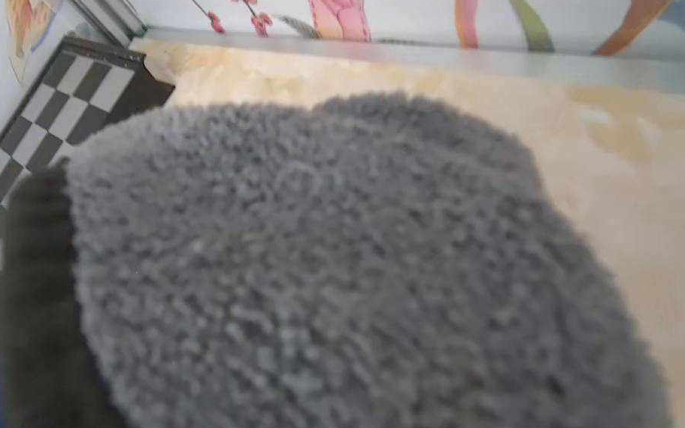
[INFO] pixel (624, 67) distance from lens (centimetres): 28.0
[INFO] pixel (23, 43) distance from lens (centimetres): 44.7
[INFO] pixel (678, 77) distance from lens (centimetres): 26.7
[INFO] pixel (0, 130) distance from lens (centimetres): 44.3
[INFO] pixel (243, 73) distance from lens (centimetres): 39.4
